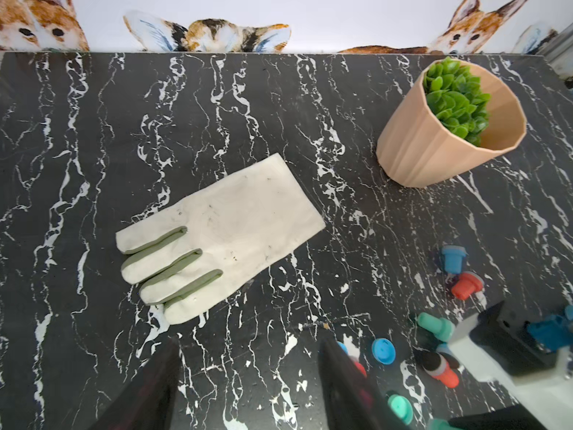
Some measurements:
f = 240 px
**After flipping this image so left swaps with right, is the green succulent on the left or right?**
left

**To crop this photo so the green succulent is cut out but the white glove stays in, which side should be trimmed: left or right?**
right

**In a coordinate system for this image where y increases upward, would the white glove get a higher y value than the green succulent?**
no

